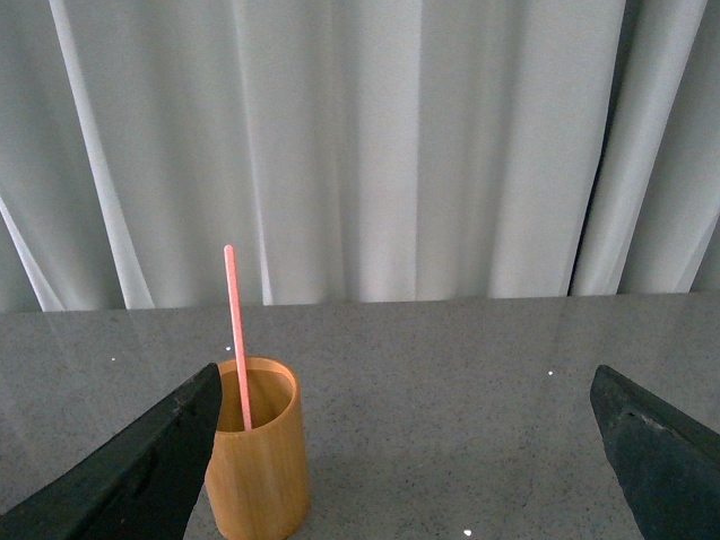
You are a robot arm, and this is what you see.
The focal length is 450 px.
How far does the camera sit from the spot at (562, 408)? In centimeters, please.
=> 48 cm
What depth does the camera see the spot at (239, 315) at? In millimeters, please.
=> 350 mm
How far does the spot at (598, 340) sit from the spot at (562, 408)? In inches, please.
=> 6 in
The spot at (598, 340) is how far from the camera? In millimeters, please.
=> 578 mm
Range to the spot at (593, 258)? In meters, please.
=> 0.64 m
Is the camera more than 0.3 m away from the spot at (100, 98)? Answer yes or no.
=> Yes
